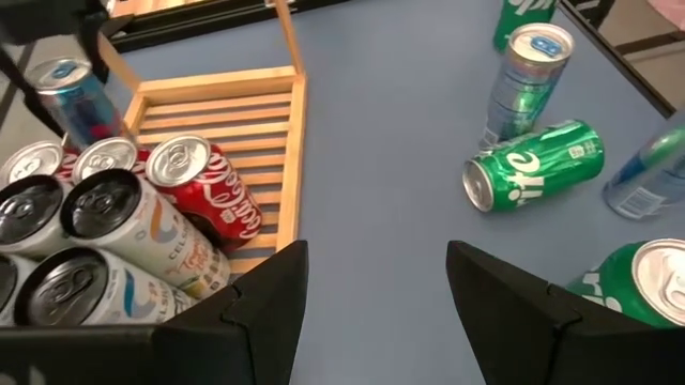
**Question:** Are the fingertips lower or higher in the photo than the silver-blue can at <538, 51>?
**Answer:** lower

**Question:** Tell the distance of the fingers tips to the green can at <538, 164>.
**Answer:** 27.5 centimetres

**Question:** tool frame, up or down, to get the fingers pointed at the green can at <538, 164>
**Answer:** down

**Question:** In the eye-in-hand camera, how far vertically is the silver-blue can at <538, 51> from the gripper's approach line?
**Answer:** up by 7.1 centimetres

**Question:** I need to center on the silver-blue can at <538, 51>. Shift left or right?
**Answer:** right

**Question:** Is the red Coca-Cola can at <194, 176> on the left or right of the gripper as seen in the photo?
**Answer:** left

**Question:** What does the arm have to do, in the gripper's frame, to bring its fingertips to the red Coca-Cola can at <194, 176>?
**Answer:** left by 13.3 centimetres, then down by 2.6 centimetres, then forward by 17.1 centimetres

